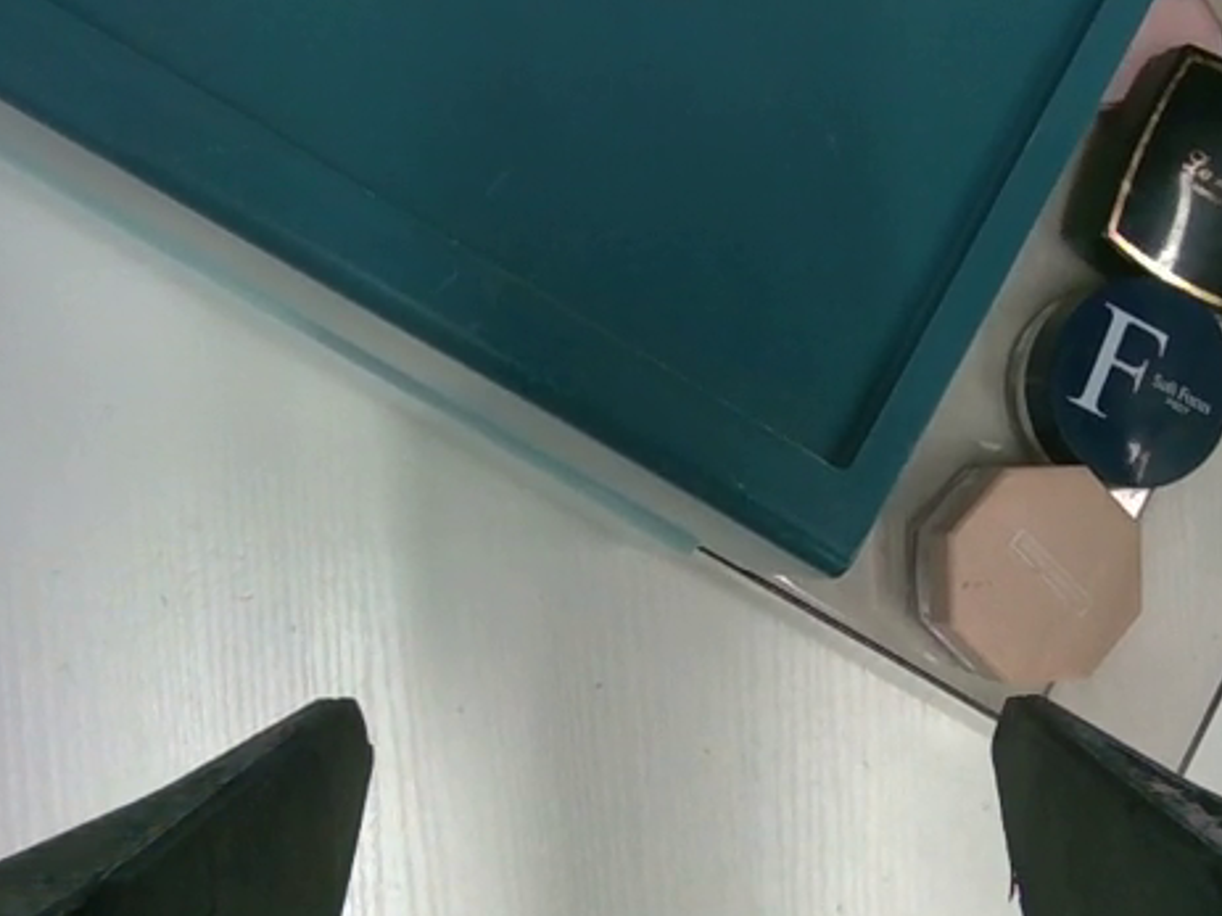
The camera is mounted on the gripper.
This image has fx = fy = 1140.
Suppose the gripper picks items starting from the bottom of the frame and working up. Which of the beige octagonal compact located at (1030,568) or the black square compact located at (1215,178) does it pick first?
the beige octagonal compact
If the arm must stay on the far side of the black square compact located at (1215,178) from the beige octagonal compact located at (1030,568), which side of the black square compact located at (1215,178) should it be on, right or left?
right
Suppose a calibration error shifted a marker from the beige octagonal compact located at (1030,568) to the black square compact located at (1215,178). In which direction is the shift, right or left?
right
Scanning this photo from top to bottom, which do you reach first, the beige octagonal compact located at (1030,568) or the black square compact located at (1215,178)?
the black square compact
